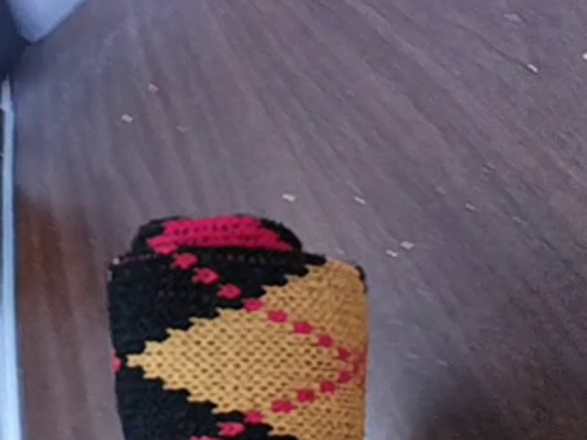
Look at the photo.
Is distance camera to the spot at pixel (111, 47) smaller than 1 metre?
yep
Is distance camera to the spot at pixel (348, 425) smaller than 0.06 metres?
nope
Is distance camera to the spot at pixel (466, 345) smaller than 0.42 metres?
yep
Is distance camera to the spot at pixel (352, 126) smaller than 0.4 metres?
yep
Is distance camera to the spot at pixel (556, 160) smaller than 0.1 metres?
nope
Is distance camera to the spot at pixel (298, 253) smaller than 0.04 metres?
nope
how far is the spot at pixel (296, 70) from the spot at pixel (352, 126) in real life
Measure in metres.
Somewhere around 0.053 metres.
